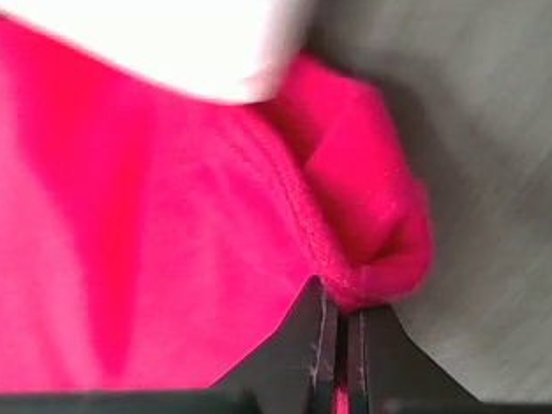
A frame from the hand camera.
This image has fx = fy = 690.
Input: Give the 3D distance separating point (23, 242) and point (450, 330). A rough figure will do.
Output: 8in.
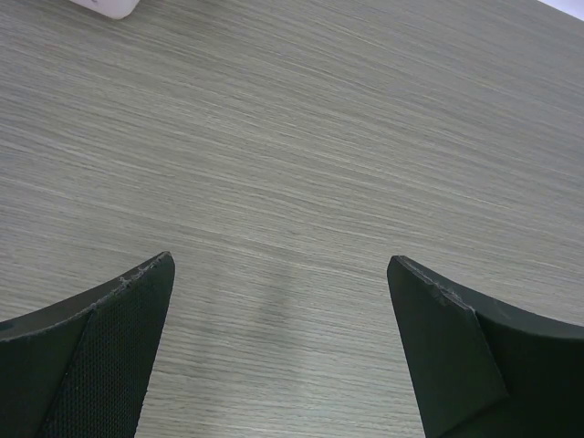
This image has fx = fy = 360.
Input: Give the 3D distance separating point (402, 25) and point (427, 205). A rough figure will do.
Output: 9in.
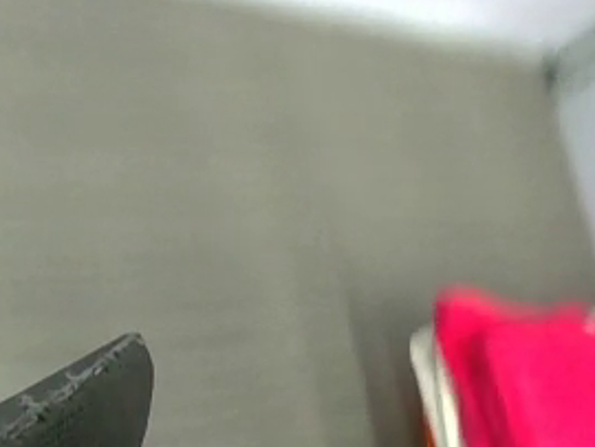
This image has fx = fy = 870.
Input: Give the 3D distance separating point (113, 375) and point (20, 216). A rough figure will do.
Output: 10in.
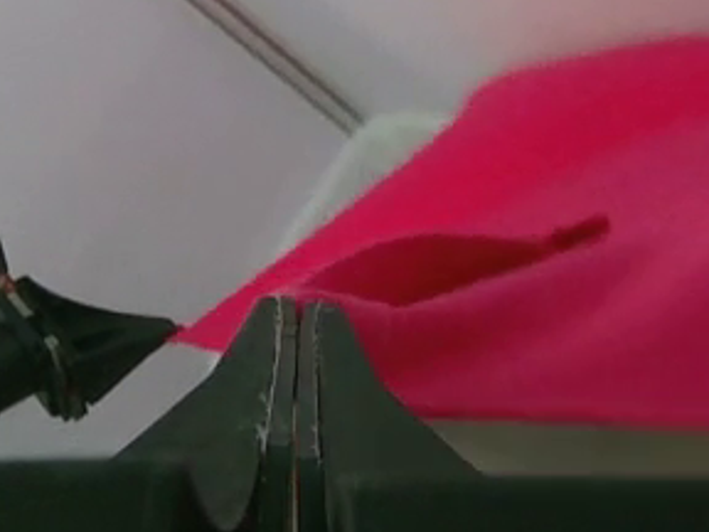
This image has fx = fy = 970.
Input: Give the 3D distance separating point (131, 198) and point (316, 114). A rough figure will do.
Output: 9in.
